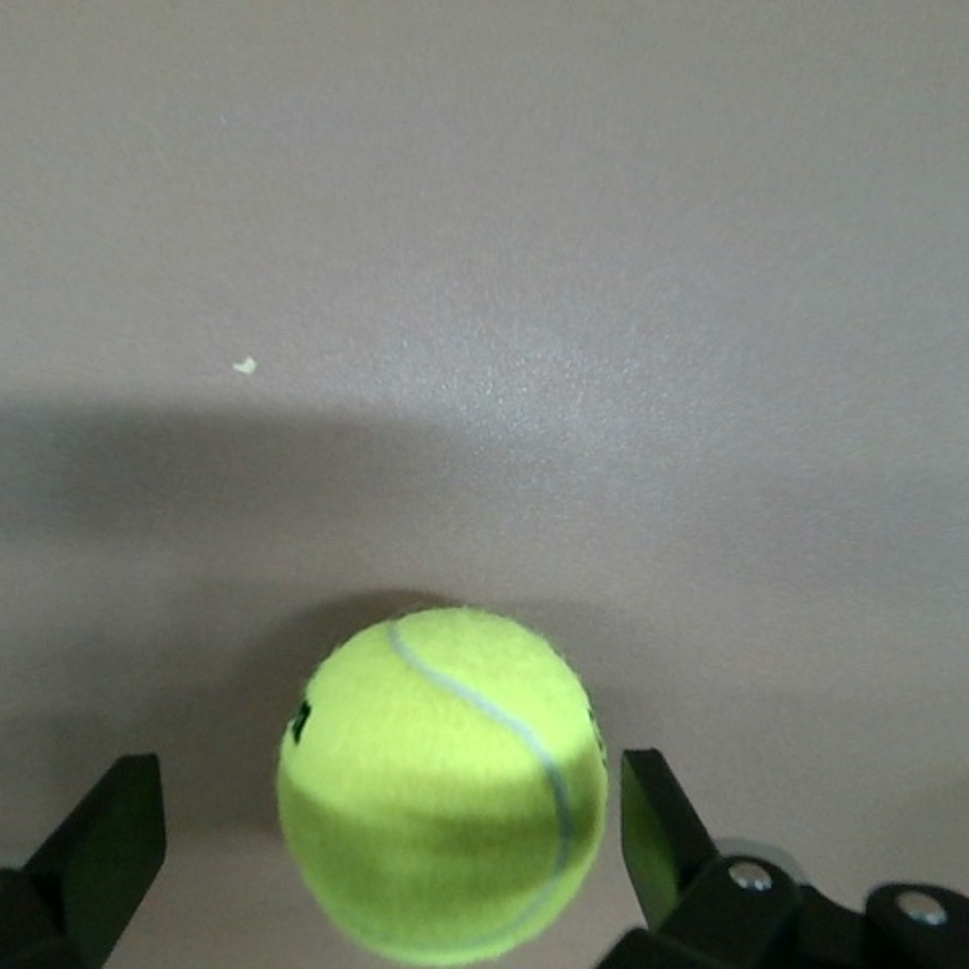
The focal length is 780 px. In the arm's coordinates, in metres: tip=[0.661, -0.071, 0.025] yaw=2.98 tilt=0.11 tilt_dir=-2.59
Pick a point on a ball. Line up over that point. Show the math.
Ball: at (445, 782)
Where the gripper would land: (393, 772)
Error right in the image ≈ 0.008 m
Error up in the image ≈ 0.012 m
Image right, in the arm's axes = (cos(yaw), sin(yaw)) = (cos(2.98), sin(2.98)) = (-0.987, 0.161)
Image up, in the arm's axes = (-sin(yaw), cos(yaw)) = (-0.161, -0.987)
Move = error right * image right + error up * image up = 0.008 * (-0.987, 0.161) + 0.012 * (-0.161, -0.987) = (-0.010, -0.011) m
Goal = tip + move = (0.661, -0.071) + (-0.010, -0.011) = (0.651, -0.082) m
Distance to move = sqrt((-0.010)^2 + (-0.011)^2) = 0.015 m
Lined up already (within 0.02 m)? 0.015 < 0.02, so yes
